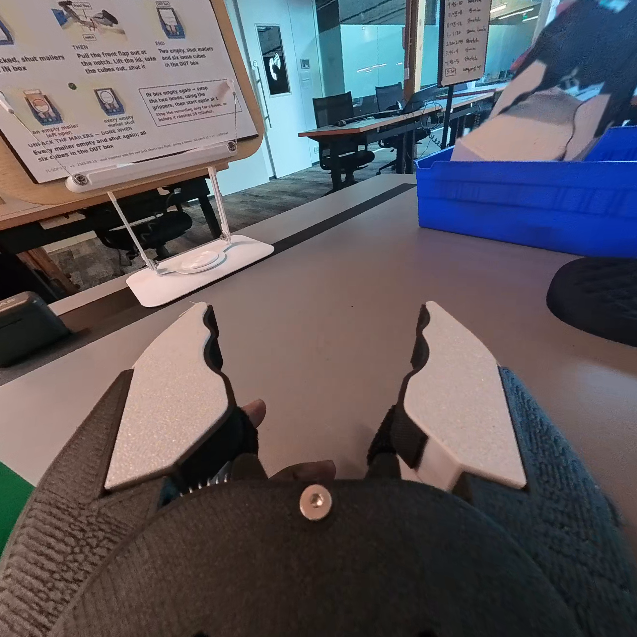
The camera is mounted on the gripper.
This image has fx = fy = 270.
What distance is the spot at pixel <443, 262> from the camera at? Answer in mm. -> 355 millimetres.
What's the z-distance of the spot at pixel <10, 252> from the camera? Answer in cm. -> 112.9 centimetres.
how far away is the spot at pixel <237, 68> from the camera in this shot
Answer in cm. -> 38.9 centimetres.
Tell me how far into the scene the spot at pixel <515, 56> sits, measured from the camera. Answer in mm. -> 4766 millimetres.
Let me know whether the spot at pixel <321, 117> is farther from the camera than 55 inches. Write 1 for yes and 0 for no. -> 1
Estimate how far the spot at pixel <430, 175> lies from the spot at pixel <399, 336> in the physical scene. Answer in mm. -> 278 millimetres.
